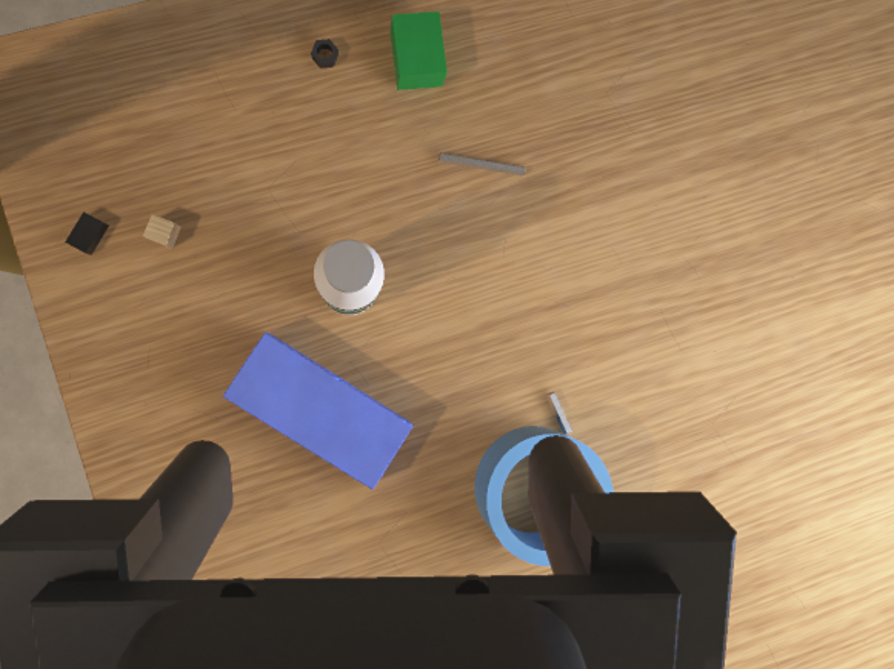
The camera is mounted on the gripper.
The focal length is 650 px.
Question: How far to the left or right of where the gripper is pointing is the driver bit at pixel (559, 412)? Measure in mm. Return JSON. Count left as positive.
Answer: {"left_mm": -124}

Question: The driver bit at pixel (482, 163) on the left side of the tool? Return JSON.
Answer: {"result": false}

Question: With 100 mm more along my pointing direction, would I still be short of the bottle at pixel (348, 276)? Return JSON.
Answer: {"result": true}

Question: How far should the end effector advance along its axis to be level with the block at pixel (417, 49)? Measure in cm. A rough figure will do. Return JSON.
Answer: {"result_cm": 40}

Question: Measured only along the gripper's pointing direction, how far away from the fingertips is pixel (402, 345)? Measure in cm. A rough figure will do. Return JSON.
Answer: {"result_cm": 37}

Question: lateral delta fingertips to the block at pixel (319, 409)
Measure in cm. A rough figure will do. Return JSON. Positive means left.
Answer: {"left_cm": 7}

